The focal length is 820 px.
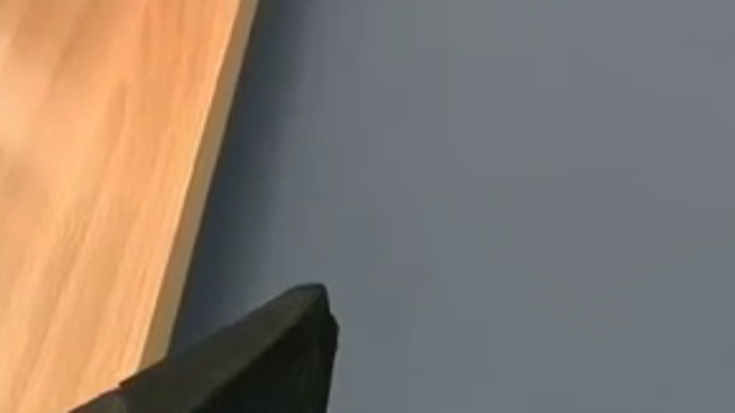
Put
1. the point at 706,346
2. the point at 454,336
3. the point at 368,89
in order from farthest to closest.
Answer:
the point at 368,89 → the point at 454,336 → the point at 706,346

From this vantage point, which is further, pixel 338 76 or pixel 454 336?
pixel 338 76

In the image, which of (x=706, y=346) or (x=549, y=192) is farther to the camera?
(x=549, y=192)

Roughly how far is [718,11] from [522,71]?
0.289 feet

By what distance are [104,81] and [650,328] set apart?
23.7 cm

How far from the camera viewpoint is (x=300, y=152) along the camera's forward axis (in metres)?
0.36

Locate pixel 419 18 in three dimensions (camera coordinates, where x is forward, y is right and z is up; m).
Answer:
(0.384, 0.025, 0.089)

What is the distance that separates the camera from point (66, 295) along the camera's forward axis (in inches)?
11.37

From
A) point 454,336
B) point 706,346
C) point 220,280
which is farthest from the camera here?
point 220,280

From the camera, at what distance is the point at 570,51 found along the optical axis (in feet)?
1.12

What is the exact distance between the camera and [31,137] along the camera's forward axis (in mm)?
345

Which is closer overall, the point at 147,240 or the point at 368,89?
the point at 147,240

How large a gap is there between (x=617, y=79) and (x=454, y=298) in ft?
0.38

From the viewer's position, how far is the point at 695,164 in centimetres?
29.0

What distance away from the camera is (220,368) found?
0.272 feet

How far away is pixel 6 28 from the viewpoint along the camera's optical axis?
39.3cm

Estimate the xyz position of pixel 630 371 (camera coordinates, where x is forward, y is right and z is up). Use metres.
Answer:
(0.255, 0.085, -0.053)

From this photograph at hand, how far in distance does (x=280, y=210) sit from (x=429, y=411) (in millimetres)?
113

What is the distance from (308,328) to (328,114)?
275mm

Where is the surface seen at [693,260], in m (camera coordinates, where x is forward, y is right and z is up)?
(0.269, 0.113, -0.019)

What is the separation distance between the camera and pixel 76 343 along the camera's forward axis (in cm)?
27.5

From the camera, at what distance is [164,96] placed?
0.33m

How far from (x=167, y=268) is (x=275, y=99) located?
0.405ft
